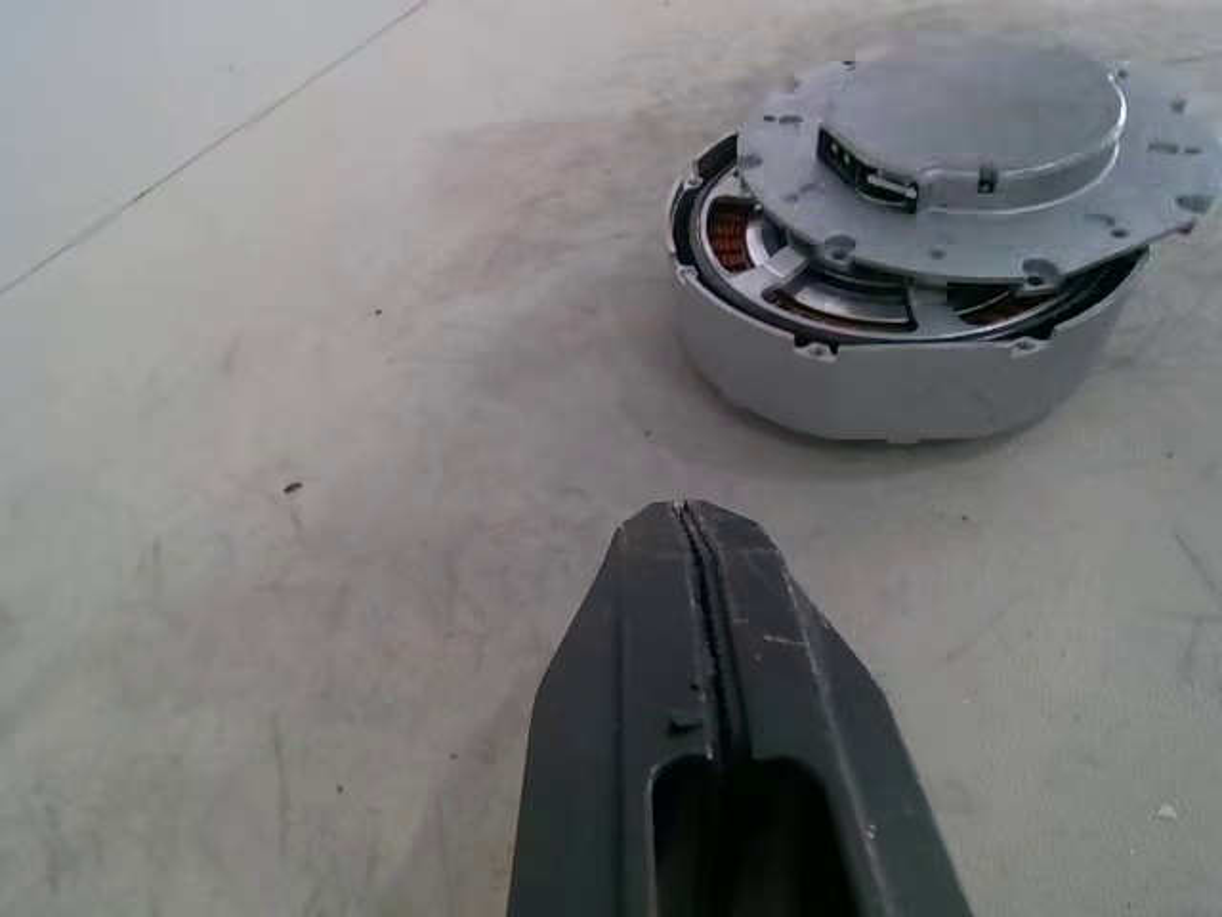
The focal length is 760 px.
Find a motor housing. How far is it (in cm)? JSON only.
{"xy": [898, 371], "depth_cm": 11.9}
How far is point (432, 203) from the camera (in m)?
0.219
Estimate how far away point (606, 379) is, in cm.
16.0
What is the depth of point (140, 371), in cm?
18.7
